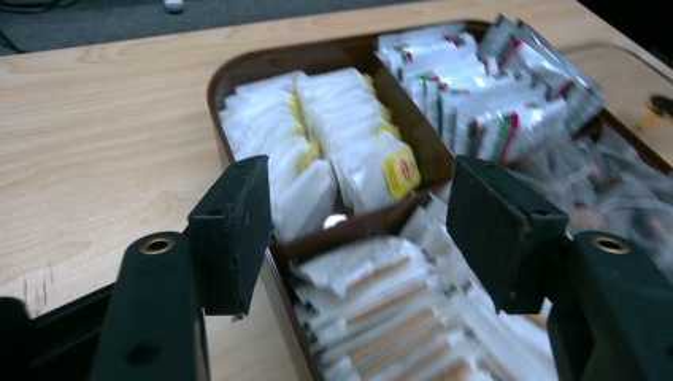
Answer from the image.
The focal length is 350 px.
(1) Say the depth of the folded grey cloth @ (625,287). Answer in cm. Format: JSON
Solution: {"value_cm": null}
(2) Camera distance of point (569,92) in cm? Format: JSON
Solution: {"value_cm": 23.4}
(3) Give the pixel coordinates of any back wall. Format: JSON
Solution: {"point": null}
(4) Find any sugar sticks and give the pixel. Format: JSON
Solution: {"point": [381, 304]}
(5) How far away does point (397,81) sit from the point where this was shot in cm? Format: JSON
Solution: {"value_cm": 23.9}
(6) Where in the image do you see any foil packets, and how far from the camera (in cm)? Format: JSON
Solution: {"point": [483, 103], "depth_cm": 22.4}
